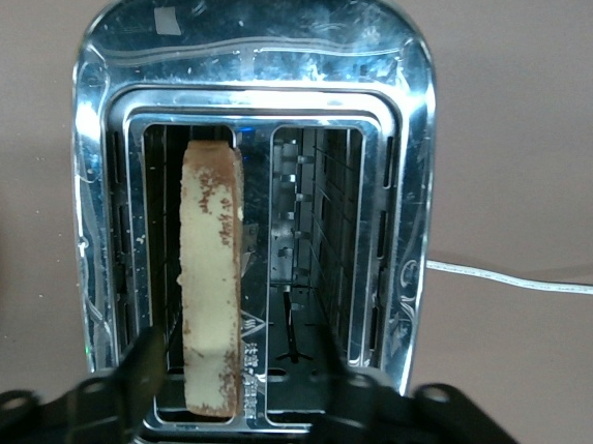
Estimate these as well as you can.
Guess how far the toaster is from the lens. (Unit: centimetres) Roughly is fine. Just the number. 15
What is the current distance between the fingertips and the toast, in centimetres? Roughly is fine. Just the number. 5
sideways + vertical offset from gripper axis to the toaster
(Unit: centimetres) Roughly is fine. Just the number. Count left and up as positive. -1, 12
